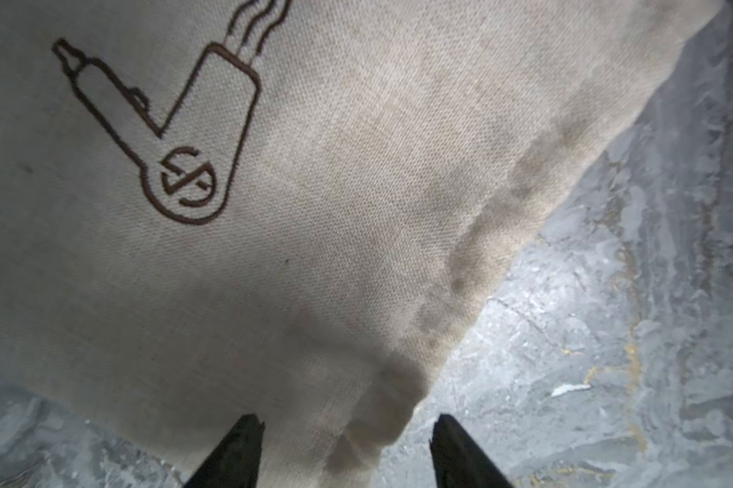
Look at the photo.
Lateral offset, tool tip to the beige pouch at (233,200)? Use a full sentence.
For the fingers to line up with the beige pouch at (233,200), the hand should shift 0.039 metres to the left.

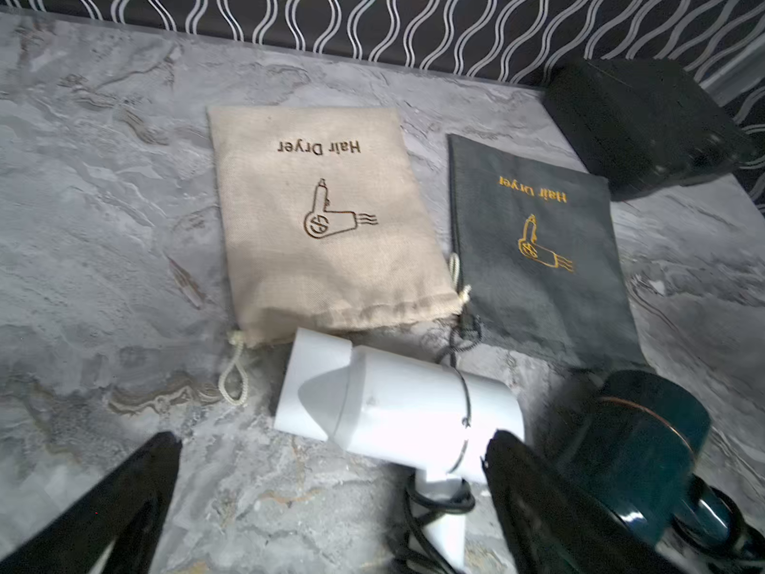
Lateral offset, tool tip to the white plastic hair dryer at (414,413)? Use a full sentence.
For the fingers to line up with the white plastic hair dryer at (414,413), the hand should shift 0.049 metres to the right.

